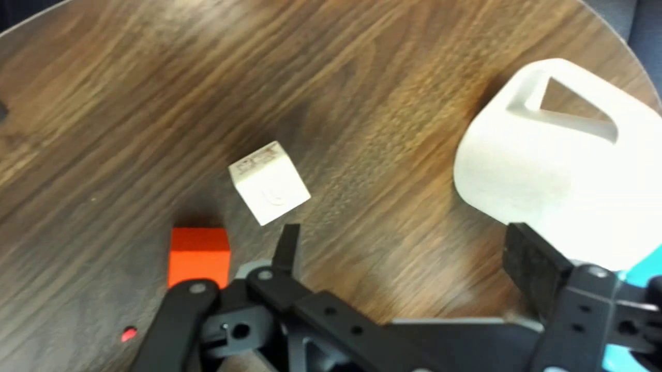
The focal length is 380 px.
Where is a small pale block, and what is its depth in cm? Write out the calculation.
Position in the image: (272, 186)
Edges: (251, 153), (285, 213)
Apparent size = √((285 - 251)² + (213 - 153)²) = 69 px
Actual size ≈ 3.8 cm
Depth = focal length · actual size / apparent size = 380 · 3.8 / 69 = 20.9 cm
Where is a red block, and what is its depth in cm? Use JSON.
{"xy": [199, 255], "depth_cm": 19.5}
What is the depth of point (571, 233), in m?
0.20
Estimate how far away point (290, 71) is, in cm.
20.7
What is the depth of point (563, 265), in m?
0.13
